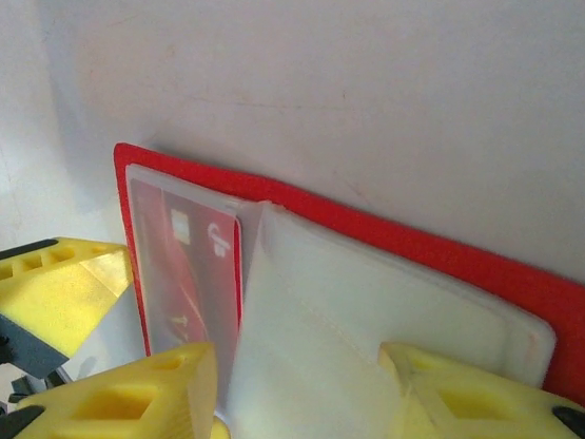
Q1. What depth would a depth sensor at the camera report for the loose sleeve leaves located at [377, 309], in inches? Format: JSON
A1. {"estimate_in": 3.7}

Q2. Which is more close to camera, the spot at [386, 23] or the spot at [305, 333]? Format: JSON
A2. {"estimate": "spot at [386, 23]"}

Q3. How far from the spot at [377, 259] is the loose sleeve leaves located at [377, 309], in inches? Format: JSON
A3. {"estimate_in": 0.5}

Q4. Which object lies further away from the lens, the spot at [451, 290] or the spot at [14, 160]? Format: JSON
A4. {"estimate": "spot at [14, 160]"}

Q5. How far does the spot at [377, 259] lie from the point of view of this shot, in inches? Format: JSON
A5. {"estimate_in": 3.6}

